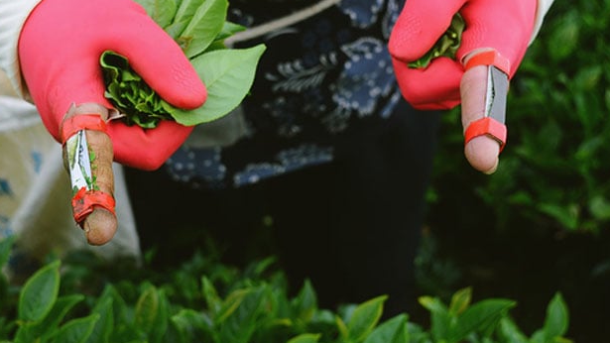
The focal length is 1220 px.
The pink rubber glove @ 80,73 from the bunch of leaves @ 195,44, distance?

10.7 centimeters

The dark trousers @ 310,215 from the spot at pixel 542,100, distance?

50.2 centimeters

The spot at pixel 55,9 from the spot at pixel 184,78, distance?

11.7 centimeters

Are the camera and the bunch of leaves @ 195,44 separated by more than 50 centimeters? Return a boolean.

True

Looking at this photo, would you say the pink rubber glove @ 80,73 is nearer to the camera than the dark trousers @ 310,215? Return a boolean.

True

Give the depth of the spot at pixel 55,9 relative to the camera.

94.2 centimeters

